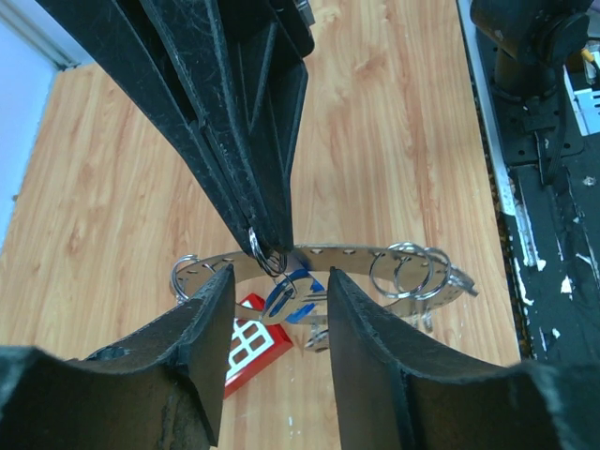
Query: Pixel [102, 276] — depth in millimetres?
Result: 539
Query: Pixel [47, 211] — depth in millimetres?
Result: 624
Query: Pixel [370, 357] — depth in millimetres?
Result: 78
